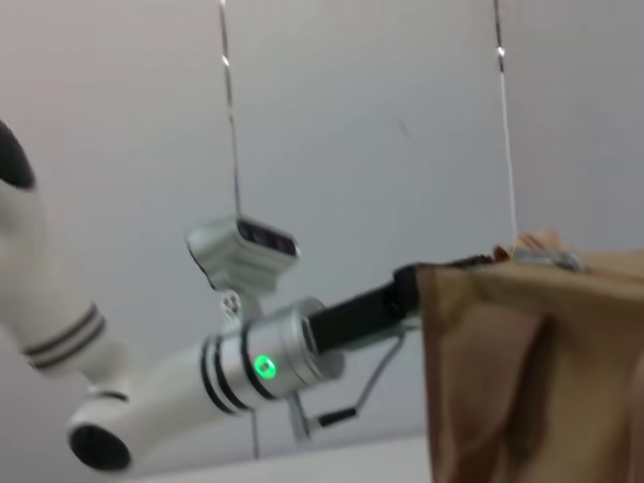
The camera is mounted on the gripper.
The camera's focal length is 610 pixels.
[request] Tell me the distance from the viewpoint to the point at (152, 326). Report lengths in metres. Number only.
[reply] 0.756
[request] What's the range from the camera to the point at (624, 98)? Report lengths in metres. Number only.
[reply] 0.711
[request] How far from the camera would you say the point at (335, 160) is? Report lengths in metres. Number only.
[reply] 0.825
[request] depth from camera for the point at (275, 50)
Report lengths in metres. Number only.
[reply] 0.811
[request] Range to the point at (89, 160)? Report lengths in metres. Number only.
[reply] 0.745
